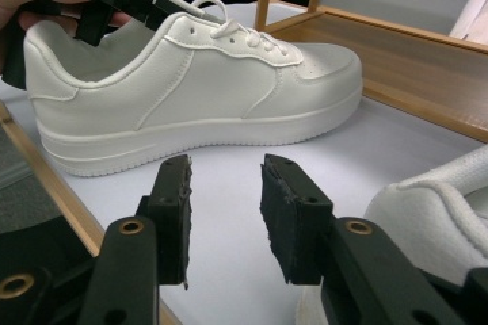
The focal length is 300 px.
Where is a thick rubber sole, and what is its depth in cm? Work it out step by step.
Location: (186, 138)
Opposite edges: (48, 152), (345, 118)
Size in the image = sqrt((345 - 48)^2 + (152 - 118)^2) = 299 px
Actual size: about 25.0 cm
Distance = focal length * actual size / size in the image = 300 * 25.0 / 299 = 25.1 cm
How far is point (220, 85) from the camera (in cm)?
21.2
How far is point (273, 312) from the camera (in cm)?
15.7
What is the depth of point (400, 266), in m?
0.057
